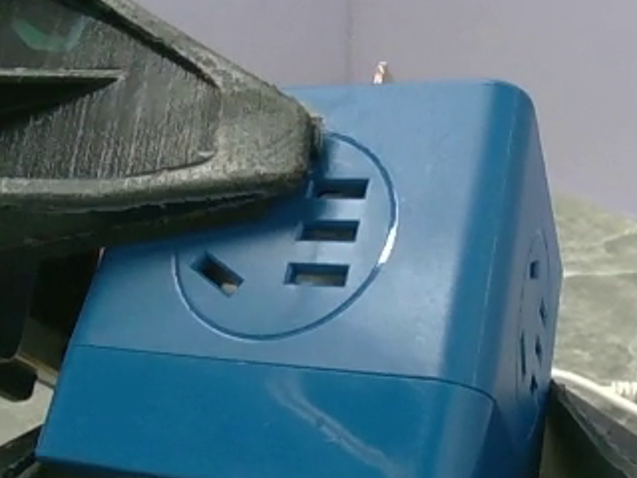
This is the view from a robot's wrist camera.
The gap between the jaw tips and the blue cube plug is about 5.5 centimetres.
